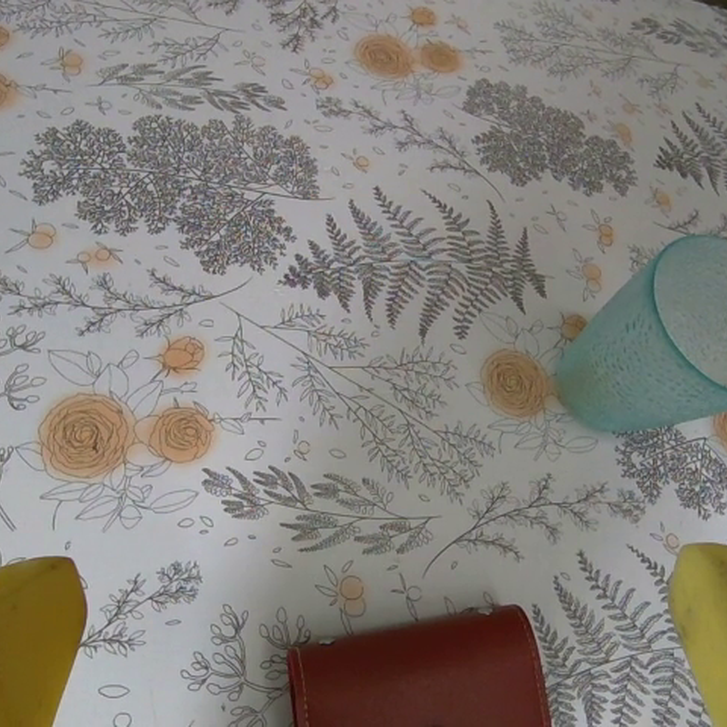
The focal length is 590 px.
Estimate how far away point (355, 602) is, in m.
0.26
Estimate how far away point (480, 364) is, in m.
0.32
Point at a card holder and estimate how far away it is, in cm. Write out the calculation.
Position in the image: (420, 667)
Edge pixels: (288, 666), (541, 666)
Apparent size = 541 - 288 = 253 px
True size: about 10.6 cm
Distance = focal length * true size / apparent size = 590 * 10.6 / 253 = 24.7 cm
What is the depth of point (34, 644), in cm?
8.2
